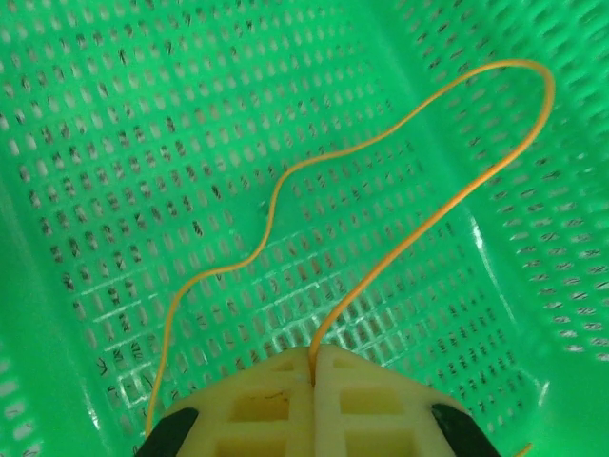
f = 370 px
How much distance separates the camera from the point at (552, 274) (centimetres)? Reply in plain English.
From the viewpoint of this photo, the point at (552, 274) is 16.6 cm away.
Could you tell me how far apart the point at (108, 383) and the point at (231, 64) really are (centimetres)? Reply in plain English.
The straight-line distance between the point at (108, 383) and the point at (231, 64) is 14.3 cm.
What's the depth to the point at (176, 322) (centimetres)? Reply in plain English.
The camera sees the point at (176, 322) at a depth of 14.6 cm.
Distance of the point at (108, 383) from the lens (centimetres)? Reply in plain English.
The point at (108, 383) lies at roughly 13.6 cm from the camera.
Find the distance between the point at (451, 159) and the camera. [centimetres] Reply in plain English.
The camera sees the point at (451, 159) at a depth of 18.5 cm.
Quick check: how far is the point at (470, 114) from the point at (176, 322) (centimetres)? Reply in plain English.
The distance from the point at (470, 114) to the point at (176, 322) is 16.0 cm.
